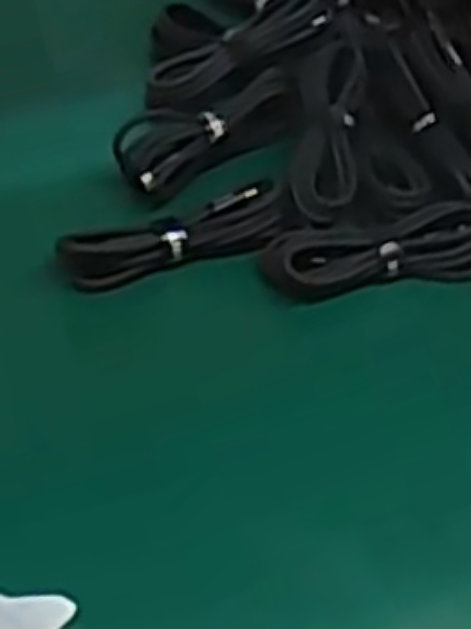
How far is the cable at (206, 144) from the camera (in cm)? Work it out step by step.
Opposite edges: (122, 175), (295, 78)
Actual span: about 10.2 cm
Span in the image = sqrt((295 - 122)^2 + (175 - 78)^2) = 198 px
Focal length: about 1150 px
Distance from the camera = focal length * actual span / span in the image = 1150 * 10.2 / 198 = 59.2 cm
